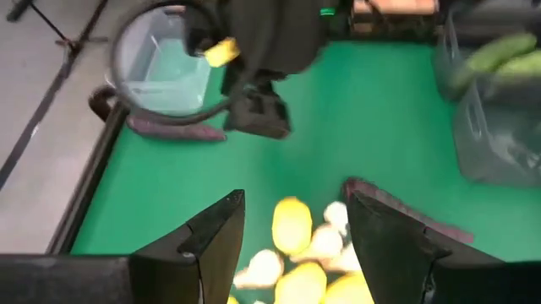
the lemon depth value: 340 mm
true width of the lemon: 50 mm
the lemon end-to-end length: 72 mm
